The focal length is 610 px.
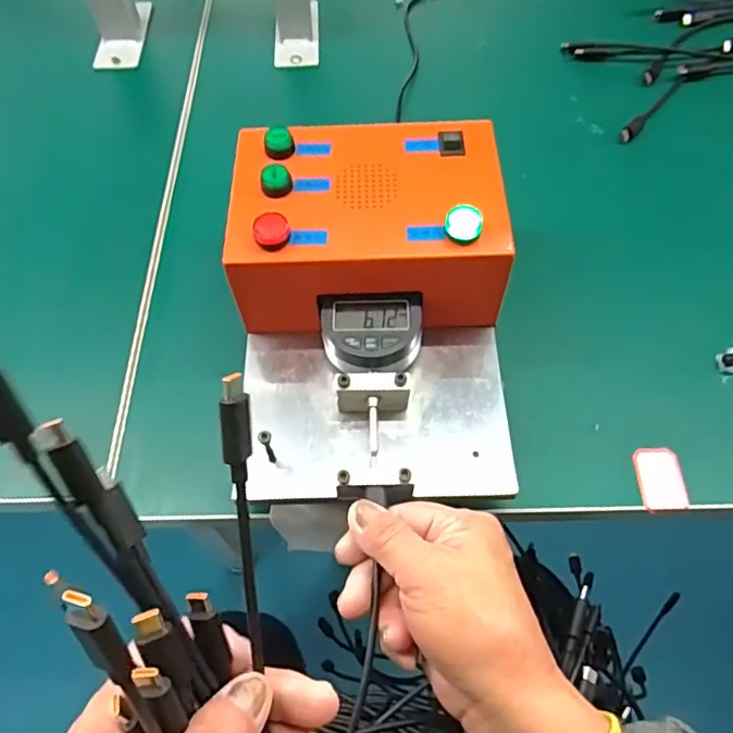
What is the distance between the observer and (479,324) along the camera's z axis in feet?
1.20

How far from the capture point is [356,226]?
0.32m

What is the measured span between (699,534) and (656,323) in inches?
28.84

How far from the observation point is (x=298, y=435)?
33.5cm

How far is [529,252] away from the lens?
451mm

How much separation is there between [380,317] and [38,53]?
0.82 metres

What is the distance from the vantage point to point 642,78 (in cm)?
51.1

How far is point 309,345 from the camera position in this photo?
36.5 centimetres

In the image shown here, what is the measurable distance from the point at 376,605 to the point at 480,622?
55 mm

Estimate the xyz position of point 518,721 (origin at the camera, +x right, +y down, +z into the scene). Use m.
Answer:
(0.058, 0.136, 0.232)

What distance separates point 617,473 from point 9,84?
0.97 meters

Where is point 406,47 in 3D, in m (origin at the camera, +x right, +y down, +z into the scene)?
(0.036, -0.288, 0.548)

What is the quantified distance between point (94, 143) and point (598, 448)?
36.98 inches

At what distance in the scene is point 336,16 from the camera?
1.917 ft

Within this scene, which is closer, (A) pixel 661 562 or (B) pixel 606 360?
(B) pixel 606 360

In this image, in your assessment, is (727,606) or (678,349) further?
(727,606)

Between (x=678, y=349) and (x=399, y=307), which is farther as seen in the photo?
(x=678, y=349)

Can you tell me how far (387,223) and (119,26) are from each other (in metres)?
0.39

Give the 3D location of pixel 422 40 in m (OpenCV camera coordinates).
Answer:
(0.051, -0.297, 0.554)

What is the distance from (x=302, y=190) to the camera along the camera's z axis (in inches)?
13.22

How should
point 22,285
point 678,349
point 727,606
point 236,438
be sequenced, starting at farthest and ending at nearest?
point 22,285 → point 727,606 → point 678,349 → point 236,438

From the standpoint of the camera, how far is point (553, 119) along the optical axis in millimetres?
497

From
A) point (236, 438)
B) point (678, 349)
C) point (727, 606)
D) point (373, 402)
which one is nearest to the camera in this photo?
point (236, 438)
